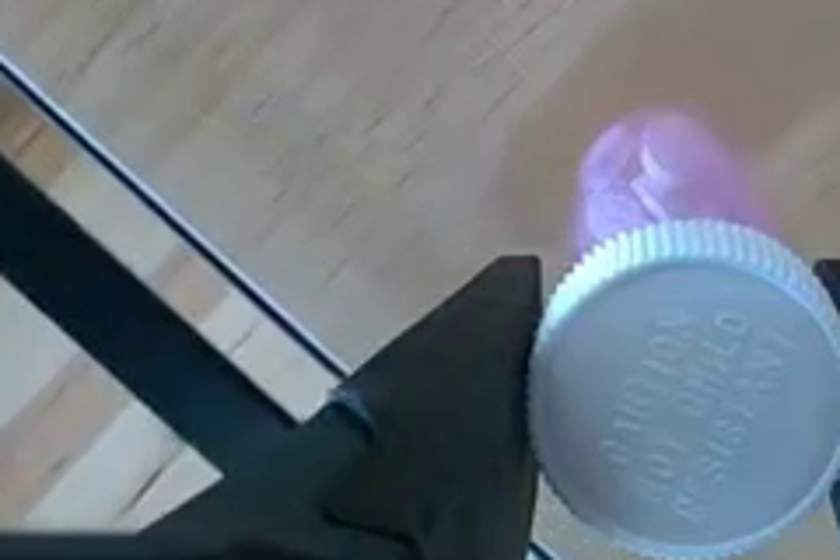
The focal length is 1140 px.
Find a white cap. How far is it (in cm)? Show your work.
Location: (691, 358)
Edge pixels: (694, 222), (694, 558)
Apparent span = 558 - 222 = 336 px
Actual span ≈ 2.7 cm
Distance from the camera = focal length * actual span / apparent span = 1140 * 2.7 / 336 = 9.2 cm
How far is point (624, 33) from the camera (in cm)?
15.3
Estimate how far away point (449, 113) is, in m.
0.16
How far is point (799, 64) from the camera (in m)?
0.15
